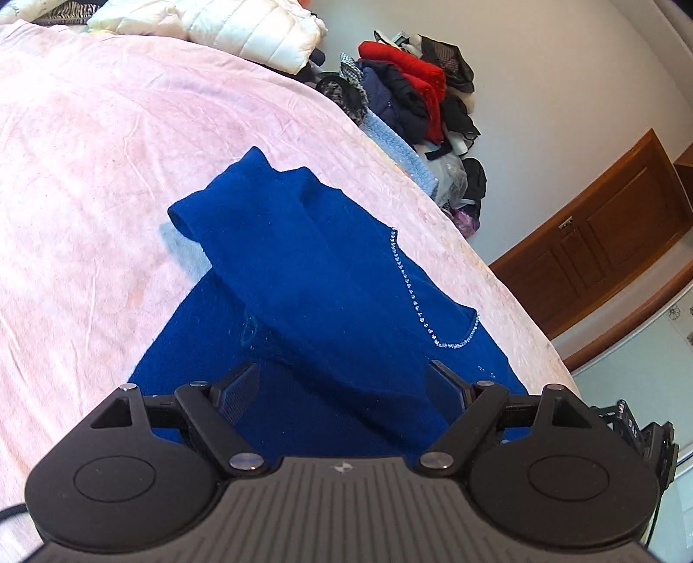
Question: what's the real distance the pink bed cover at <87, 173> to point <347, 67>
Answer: roughly 166.9cm

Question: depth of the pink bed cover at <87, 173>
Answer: 15.9cm, roughly.

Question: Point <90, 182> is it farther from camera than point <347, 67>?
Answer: nope

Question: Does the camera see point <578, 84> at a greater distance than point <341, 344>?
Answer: yep

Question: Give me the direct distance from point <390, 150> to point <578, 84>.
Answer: About 197.7cm apart.

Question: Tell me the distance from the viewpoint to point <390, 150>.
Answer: 86.4cm or so.

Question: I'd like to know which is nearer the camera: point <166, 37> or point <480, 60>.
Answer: Point <166, 37> is closer.

